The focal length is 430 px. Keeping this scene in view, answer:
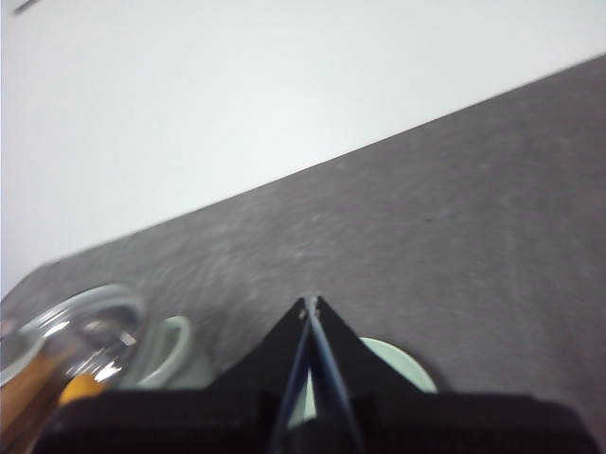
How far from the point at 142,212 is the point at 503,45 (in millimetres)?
785

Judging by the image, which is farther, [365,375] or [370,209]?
[370,209]

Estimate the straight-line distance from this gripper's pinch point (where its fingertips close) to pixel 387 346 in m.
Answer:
0.271

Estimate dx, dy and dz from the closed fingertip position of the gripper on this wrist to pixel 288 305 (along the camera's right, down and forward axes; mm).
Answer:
(-28, 74, 401)

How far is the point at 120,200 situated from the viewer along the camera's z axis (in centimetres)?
95.7

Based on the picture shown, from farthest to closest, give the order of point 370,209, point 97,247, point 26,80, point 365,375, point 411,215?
1. point 97,247
2. point 26,80
3. point 370,209
4. point 411,215
5. point 365,375

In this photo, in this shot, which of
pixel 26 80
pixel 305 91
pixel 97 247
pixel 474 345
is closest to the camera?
pixel 474 345

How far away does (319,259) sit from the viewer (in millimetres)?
581

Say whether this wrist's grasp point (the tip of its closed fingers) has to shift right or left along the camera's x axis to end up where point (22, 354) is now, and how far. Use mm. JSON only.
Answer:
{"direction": "left", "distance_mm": 253}

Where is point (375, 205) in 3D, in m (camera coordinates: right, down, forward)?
(0.095, -0.029, 0.622)

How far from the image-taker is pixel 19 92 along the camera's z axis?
0.842 metres

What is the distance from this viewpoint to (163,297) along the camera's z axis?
694 millimetres

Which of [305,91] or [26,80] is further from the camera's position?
[26,80]

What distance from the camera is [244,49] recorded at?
28.98 inches

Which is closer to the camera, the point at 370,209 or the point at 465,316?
the point at 465,316

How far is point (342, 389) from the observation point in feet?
0.262

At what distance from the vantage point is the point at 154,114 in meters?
0.827

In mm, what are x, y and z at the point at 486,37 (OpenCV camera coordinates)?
(275, -296, 672)

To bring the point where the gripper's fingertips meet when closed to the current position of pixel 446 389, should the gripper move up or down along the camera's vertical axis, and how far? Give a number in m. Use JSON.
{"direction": "down", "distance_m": 0.110}

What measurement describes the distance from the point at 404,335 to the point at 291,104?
1.658 ft

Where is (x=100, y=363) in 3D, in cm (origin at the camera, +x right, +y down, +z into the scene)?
(-24.1, 15.9, 49.3)

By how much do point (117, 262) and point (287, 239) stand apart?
439 millimetres

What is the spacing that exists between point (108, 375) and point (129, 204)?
54.5cm

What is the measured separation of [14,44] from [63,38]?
108 mm

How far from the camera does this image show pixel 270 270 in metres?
0.615

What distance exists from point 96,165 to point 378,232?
65.9 cm

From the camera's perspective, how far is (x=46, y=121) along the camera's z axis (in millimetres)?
868
